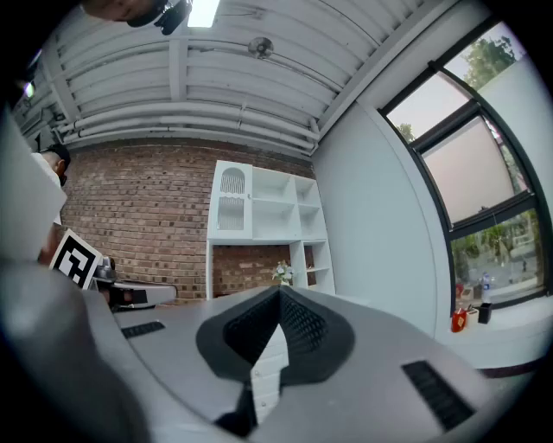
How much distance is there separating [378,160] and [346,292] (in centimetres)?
127.4

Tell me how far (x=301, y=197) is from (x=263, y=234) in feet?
2.10

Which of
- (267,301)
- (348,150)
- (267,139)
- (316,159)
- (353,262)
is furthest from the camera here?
(316,159)

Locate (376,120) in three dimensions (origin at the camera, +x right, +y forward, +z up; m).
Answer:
(0.942, 0.890, 0.982)

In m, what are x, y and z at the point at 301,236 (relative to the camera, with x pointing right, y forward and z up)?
(0.191, 1.051, -0.116)

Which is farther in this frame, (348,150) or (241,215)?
(348,150)

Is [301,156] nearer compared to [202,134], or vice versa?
[202,134]

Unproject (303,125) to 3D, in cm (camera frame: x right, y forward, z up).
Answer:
(36.4, 162.2, 141.4)

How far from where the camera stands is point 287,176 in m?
1.22

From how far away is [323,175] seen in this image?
1.61 metres

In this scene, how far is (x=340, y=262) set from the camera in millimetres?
1255

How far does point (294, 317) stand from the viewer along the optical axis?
80 mm

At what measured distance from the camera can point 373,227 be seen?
96.7cm

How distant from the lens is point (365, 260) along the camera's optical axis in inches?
39.59

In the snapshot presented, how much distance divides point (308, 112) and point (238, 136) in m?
0.99

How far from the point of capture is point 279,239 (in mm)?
964

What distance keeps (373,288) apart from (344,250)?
45.7cm

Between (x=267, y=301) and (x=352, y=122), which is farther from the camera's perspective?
(x=352, y=122)

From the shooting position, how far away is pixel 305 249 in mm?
1365

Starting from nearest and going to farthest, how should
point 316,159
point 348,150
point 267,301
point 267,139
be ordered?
point 267,301 < point 348,150 < point 267,139 < point 316,159

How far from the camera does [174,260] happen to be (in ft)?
2.87

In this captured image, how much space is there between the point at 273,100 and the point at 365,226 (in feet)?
5.73

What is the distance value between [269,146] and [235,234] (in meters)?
1.34
